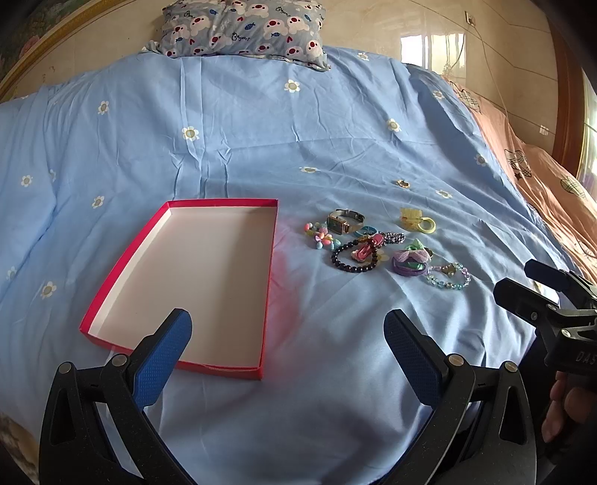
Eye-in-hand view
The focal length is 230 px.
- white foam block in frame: no
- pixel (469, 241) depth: 11.9 inches
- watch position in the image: (344, 221)
